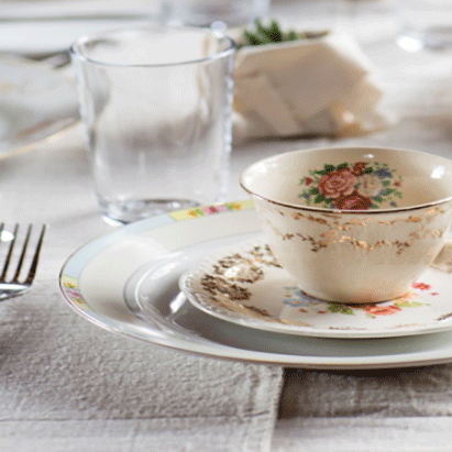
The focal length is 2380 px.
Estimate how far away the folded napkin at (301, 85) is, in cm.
131.6
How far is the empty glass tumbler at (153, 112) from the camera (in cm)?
121.0
